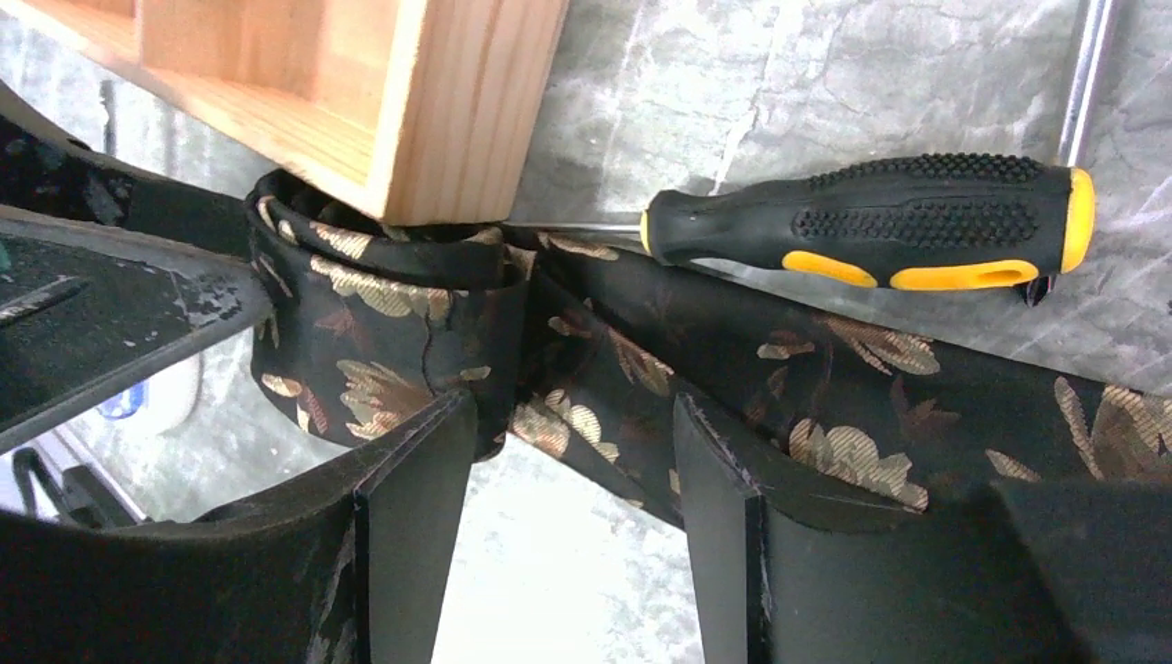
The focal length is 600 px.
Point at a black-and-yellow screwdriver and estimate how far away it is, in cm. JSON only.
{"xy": [933, 222], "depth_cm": 10.3}
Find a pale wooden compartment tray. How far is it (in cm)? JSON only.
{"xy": [319, 100], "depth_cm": 20.9}
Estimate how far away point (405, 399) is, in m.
0.151
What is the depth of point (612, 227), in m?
0.162
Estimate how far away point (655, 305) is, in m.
0.155
